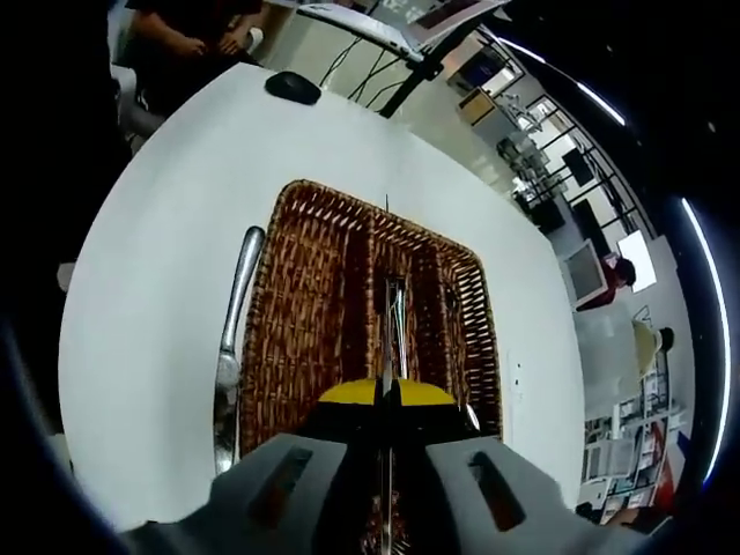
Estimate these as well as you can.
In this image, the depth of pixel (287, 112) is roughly 28.8 cm.
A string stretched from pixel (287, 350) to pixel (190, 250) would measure 12.1 cm.
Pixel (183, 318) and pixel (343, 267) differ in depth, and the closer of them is pixel (183, 318).
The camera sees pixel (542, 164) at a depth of 431.6 cm.
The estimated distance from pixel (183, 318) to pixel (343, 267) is 15.8 cm.
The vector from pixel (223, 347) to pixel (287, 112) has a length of 32.5 cm.
